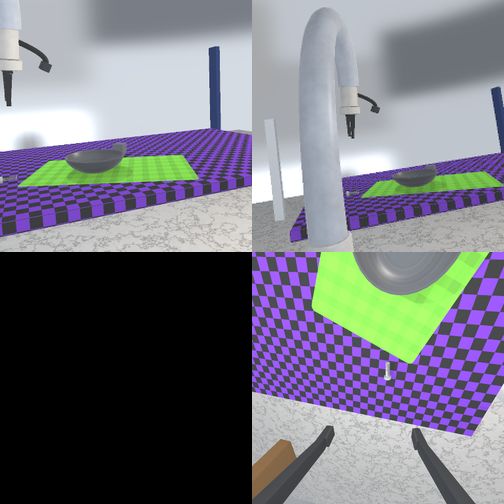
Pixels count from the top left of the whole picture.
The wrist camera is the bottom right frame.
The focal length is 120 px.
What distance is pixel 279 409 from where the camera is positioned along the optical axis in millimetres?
1746

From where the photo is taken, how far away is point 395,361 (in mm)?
308

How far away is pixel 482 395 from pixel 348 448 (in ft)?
6.421

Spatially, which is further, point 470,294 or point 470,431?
point 470,431

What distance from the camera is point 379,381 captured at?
34.1 cm

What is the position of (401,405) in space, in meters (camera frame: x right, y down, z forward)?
(0.070, 0.083, 0.361)

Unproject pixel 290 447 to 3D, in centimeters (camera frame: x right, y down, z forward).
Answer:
(-151.2, 120.7, 208.0)

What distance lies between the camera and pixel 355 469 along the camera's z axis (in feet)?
6.656

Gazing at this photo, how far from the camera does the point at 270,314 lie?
32.1 centimetres

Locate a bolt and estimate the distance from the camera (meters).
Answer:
(387,371), 0.308 meters

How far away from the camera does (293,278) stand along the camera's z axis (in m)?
0.274

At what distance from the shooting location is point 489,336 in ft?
0.812

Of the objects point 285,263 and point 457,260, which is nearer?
point 457,260

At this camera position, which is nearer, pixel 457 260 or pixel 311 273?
pixel 457 260

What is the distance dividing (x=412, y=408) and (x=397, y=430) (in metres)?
1.253

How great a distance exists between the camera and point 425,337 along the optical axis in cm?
27.1

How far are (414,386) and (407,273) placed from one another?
9.77 inches

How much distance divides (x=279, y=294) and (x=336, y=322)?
0.156 meters
